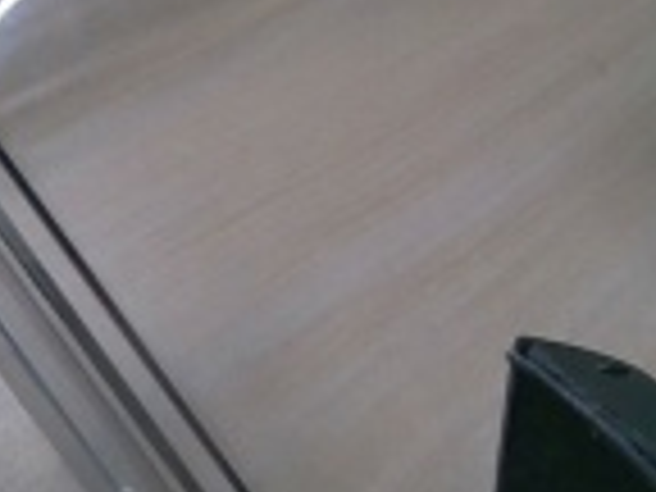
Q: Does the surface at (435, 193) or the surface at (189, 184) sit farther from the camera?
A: The surface at (435, 193)
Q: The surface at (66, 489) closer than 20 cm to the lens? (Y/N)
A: Y
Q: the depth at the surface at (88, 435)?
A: 11.6 cm
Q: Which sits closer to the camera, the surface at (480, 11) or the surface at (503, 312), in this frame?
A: The surface at (503, 312)
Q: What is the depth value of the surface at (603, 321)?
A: 17.5 cm
